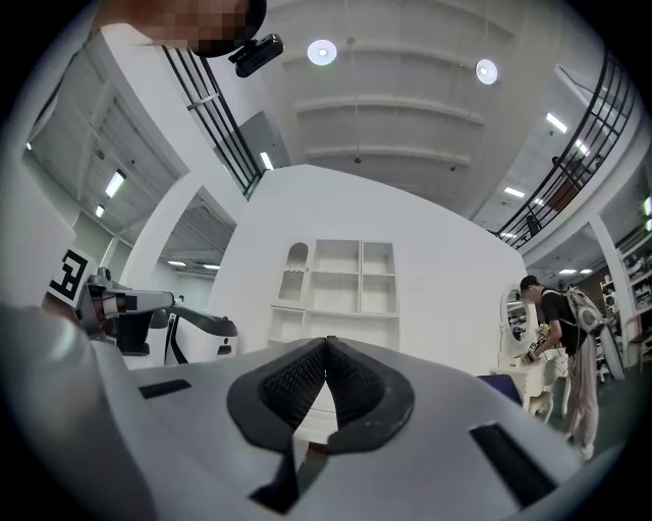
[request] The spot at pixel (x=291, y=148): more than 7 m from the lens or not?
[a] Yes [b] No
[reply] b
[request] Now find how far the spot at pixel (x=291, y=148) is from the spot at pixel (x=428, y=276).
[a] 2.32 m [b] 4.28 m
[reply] b
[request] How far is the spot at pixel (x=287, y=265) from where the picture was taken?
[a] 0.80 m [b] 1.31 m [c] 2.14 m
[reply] b
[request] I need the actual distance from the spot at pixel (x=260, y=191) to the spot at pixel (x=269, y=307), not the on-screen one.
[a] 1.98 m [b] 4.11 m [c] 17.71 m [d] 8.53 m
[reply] a
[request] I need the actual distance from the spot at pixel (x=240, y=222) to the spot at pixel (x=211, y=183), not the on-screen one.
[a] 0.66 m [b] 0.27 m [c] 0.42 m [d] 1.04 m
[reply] a
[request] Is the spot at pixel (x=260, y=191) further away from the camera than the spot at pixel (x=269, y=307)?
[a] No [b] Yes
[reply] b
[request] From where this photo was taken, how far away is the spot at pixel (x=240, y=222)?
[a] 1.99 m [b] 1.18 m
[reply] a
